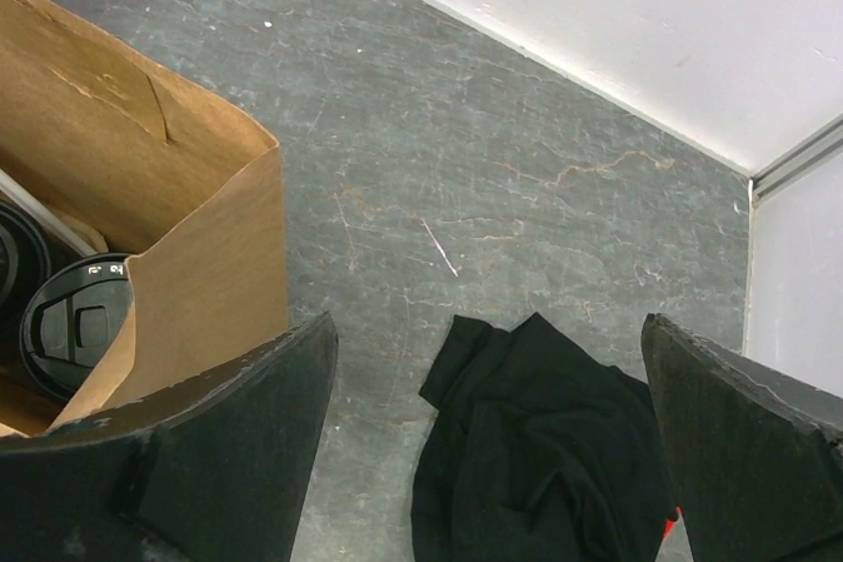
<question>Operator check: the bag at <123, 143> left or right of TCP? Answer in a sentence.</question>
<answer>To line up with the bag, the gripper must shift left.</answer>
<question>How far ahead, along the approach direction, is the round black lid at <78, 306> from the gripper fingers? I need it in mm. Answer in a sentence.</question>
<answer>Measured along the approach axis, the fingertips are short of the round black lid at <78, 306> by 84 mm.</answer>
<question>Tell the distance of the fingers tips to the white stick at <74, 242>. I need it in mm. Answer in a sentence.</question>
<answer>The gap between the jaw tips and the white stick at <74, 242> is about 326 mm.</answer>
